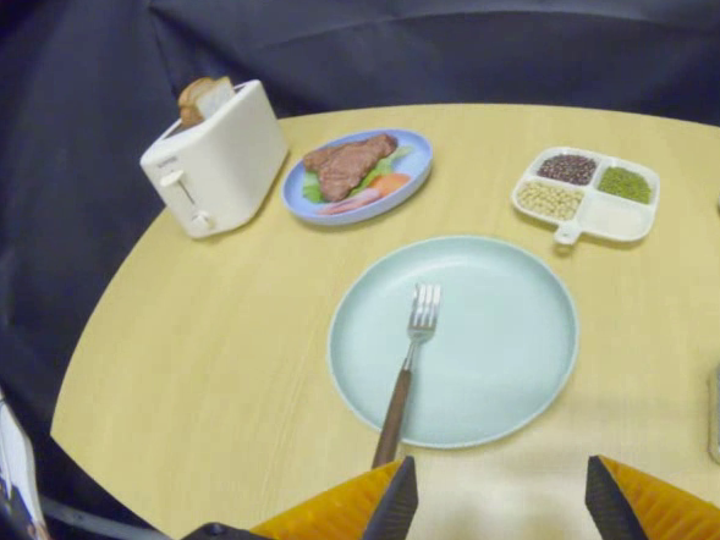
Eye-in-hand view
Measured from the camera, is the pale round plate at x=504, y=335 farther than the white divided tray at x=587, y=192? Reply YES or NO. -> NO.
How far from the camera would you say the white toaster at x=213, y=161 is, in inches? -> 17.7
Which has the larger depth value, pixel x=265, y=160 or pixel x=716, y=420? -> pixel x=265, y=160
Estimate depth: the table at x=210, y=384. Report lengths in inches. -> 14.9
